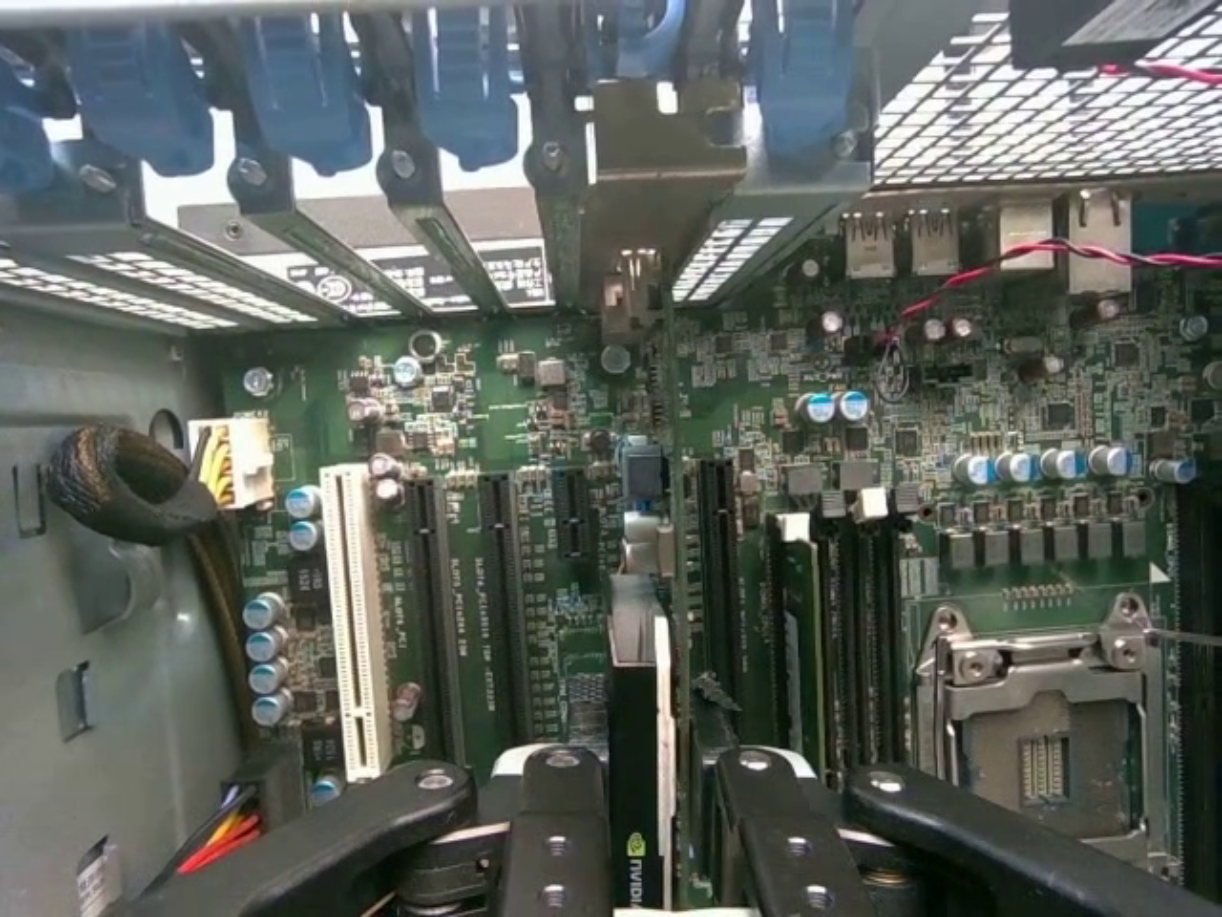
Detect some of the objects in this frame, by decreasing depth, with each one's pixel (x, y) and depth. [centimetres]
green motherboard: [942, 541], 21.9 cm
black sleeved cable: [209, 564], 20.2 cm
white power connector: [249, 478], 19.6 cm
black sleeved cable: [121, 484], 15.1 cm

